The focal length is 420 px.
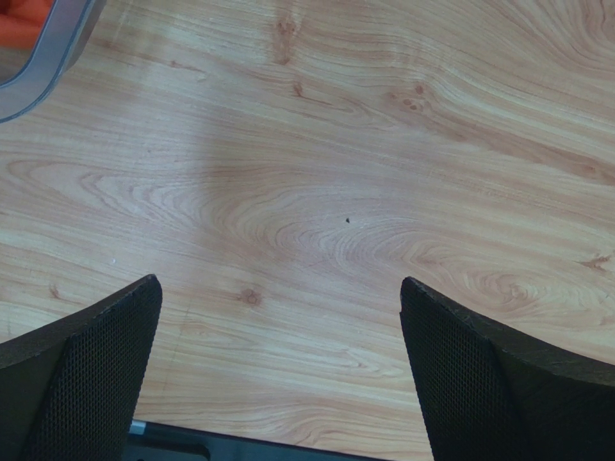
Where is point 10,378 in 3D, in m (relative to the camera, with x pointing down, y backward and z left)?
(0.024, -0.065, 0.049)

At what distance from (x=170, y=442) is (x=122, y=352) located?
0.787 feet

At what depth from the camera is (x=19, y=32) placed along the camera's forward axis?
20.1 cm

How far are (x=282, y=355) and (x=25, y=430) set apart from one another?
246 millimetres

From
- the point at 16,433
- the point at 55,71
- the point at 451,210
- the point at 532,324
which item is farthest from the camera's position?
the point at 532,324

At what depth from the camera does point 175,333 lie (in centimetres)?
28.7

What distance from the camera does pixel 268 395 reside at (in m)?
0.312

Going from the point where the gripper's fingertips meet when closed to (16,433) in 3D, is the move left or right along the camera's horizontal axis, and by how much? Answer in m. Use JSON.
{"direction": "left", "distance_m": 0.039}

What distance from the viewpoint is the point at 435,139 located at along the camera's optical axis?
0.282m

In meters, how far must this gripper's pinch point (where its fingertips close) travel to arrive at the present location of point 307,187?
0.137

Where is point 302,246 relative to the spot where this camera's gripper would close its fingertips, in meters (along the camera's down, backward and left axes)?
(-0.010, -0.137, -0.006)

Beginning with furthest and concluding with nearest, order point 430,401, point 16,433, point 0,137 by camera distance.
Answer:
point 0,137
point 430,401
point 16,433

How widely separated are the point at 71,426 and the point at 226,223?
196 mm

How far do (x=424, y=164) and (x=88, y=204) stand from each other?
0.221 metres

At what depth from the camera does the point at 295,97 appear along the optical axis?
0.856ft

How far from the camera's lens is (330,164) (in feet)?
0.902

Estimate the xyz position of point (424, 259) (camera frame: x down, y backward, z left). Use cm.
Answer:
(2.1, -30.3, -8.3)

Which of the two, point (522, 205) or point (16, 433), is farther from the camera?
point (522, 205)

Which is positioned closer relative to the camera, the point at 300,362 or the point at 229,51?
the point at 229,51

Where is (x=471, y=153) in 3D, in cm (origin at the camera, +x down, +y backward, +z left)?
(-5.2, -28.9, -11.0)

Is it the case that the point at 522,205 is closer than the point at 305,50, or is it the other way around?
the point at 305,50

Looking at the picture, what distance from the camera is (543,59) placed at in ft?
0.919

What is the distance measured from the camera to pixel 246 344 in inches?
11.75

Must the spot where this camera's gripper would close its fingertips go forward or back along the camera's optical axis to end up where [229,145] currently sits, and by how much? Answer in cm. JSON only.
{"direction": "forward", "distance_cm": 11.3}

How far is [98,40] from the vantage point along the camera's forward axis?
23.4cm

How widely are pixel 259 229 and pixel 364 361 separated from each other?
0.131 meters

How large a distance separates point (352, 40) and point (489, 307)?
21.6 cm
